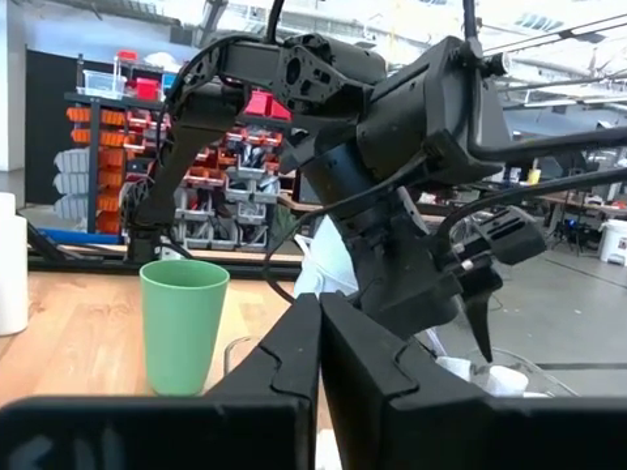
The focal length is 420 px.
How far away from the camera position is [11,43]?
11.871 ft

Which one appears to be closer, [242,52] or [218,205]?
[242,52]

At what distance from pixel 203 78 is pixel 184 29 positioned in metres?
4.672

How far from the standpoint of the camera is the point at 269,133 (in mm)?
2275

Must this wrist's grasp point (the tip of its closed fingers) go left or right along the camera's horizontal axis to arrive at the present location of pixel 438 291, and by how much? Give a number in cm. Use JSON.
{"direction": "right", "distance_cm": 7.2}

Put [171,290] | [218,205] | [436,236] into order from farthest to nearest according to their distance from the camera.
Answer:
[218,205] → [171,290] → [436,236]

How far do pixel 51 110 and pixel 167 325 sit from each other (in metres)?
3.633

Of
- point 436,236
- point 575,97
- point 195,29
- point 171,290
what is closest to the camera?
point 436,236

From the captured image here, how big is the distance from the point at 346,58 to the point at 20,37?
4698 mm

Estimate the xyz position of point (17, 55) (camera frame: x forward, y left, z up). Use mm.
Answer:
(3675, 2722, 1655)

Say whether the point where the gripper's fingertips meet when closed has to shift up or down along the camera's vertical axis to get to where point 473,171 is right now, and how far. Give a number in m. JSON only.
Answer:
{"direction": "up", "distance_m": 0.054}

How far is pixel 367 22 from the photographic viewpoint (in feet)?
14.520

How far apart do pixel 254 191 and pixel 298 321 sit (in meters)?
2.227

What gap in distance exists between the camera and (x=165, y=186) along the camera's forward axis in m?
0.637

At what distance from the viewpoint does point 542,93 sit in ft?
17.470

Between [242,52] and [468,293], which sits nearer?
[468,293]

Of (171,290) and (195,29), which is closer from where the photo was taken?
(171,290)

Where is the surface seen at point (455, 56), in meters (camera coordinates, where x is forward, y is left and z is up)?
(0.247, -0.079, 0.100)

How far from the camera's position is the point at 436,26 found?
4.449 m

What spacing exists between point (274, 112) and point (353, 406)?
2295mm

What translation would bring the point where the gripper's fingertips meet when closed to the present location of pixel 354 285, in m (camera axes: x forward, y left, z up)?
(0.368, -0.044, -0.036)

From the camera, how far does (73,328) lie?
1.658ft

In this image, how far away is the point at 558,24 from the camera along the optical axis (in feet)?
14.255

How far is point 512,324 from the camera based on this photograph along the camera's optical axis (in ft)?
9.933

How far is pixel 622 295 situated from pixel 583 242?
160.5 centimetres

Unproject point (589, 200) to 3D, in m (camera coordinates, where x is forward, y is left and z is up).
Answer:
(5.485, -3.350, 0.420)

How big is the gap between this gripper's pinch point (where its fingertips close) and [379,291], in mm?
178
